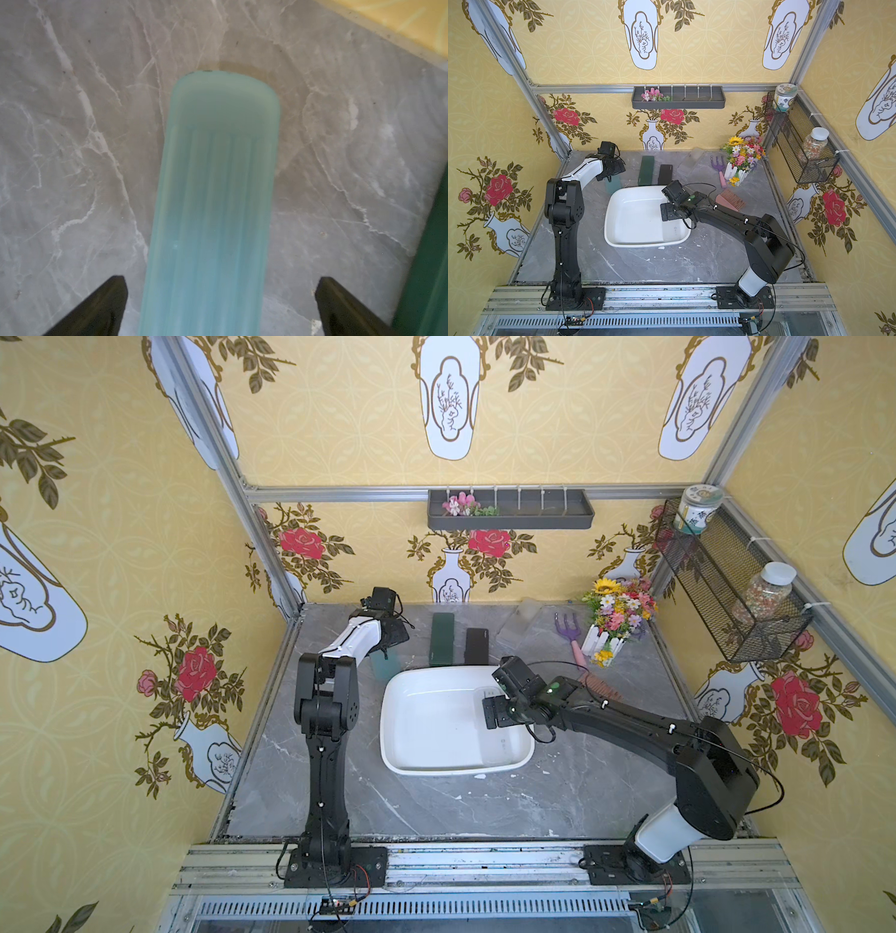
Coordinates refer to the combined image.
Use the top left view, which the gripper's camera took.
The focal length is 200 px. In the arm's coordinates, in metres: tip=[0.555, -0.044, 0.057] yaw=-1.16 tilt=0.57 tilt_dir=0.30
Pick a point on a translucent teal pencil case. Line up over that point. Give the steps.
Translucent teal pencil case: at (215, 201)
Where the gripper would land: (213, 257)
Offset right in the image: about 0.002 m
Offset up in the image: about 0.036 m
Image right, in the arm's axes = (cos(yaw), sin(yaw)) = (cos(-1.16), sin(-1.16)) = (0.399, -0.917)
Image up, in the arm's axes = (-sin(yaw), cos(yaw)) = (0.917, 0.399)
Move = offset right * image right + offset up * image up = 0.002 * (0.399, -0.917) + 0.036 * (0.917, 0.399) = (0.034, 0.013) m
Target = tip + move = (0.555, -0.044) + (0.034, 0.013) = (0.589, -0.031) m
Distance to move = sqrt(0.034^2 + 0.013^2) = 0.036 m
Lined up before moving (within 0.02 m)? 0.036 >= 0.02, so no
